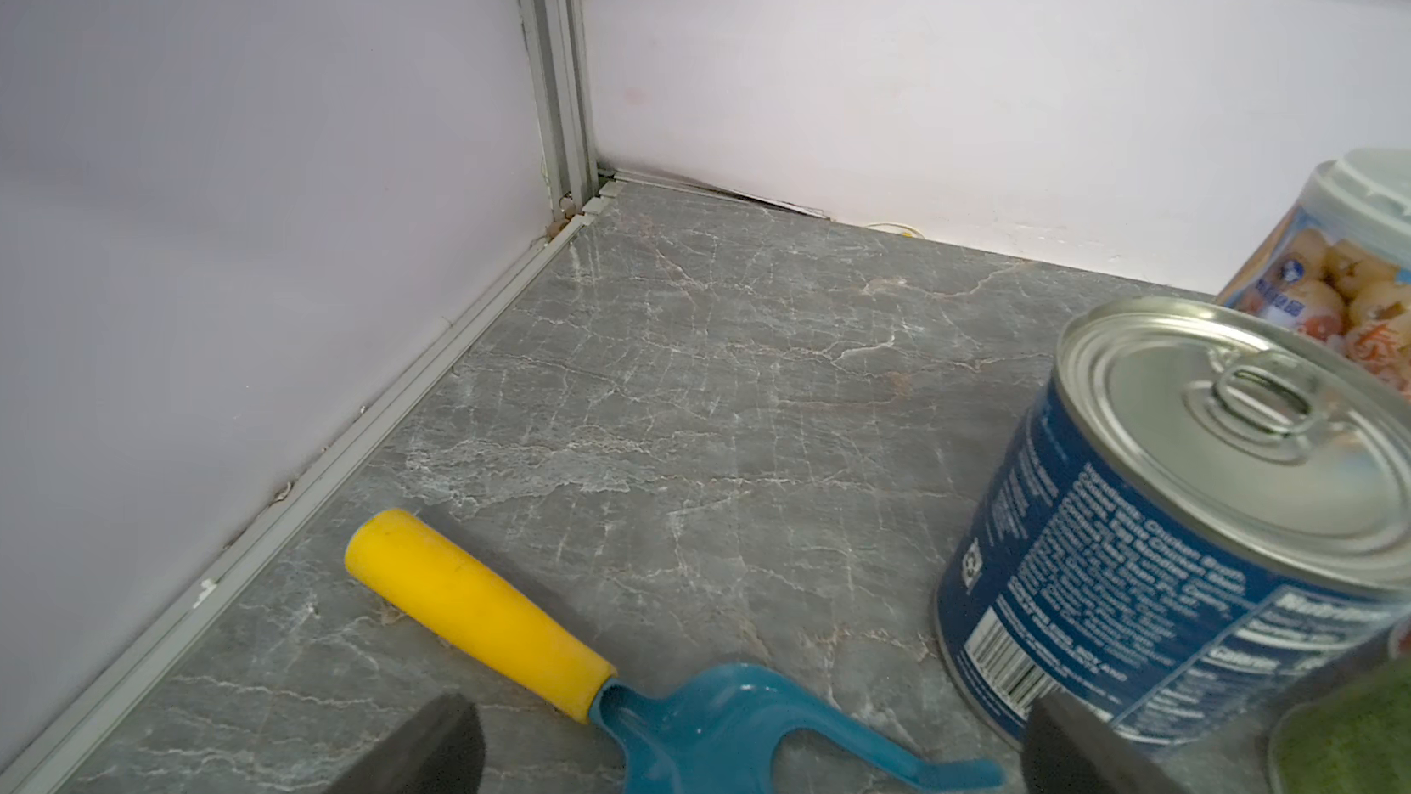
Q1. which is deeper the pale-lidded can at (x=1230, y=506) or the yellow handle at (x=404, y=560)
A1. The yellow handle, I'd say.

